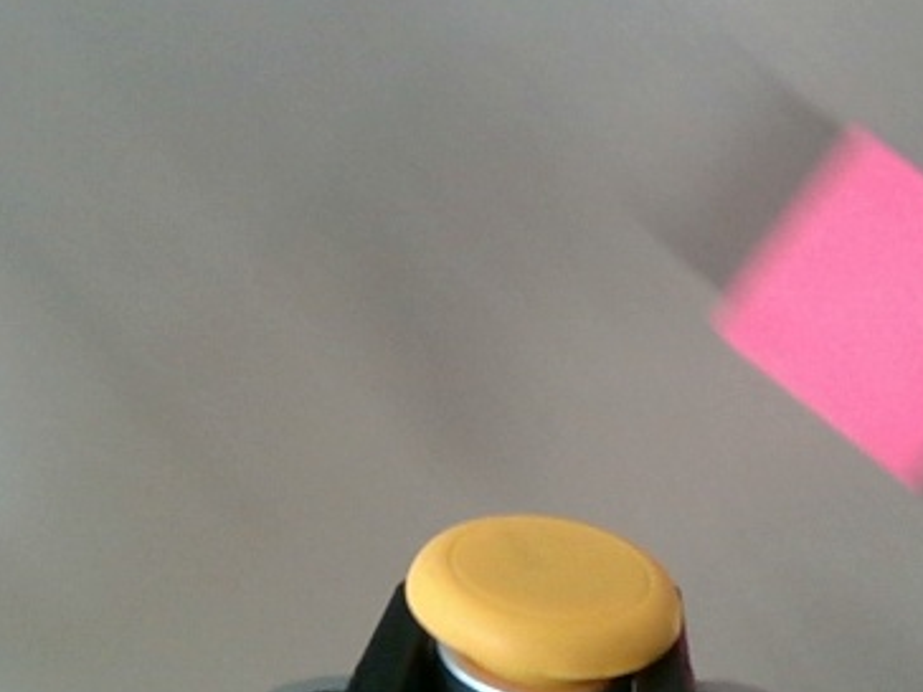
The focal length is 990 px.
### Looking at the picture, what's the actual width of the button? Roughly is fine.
4 cm

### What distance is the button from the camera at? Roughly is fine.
13 cm

